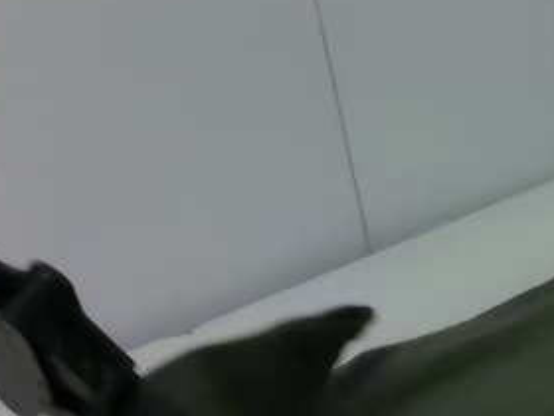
Distance of the spot at (x=428, y=264) from the lens? I need it in m. -> 1.004m.
In this image, is the spot at (x=525, y=155) over 0.54m away from the camera? Answer yes or no. -> Yes.
Find the depth of the spot at (x=355, y=397). I need it in m. -> 0.654m.
how far is the spot at (x=234, y=129) from the spot at (x=262, y=30) in real life
I need it in m. -> 0.094m.
How far is the spot at (x=460, y=323) from where the picture was taken? I need it in m. -> 0.796m.
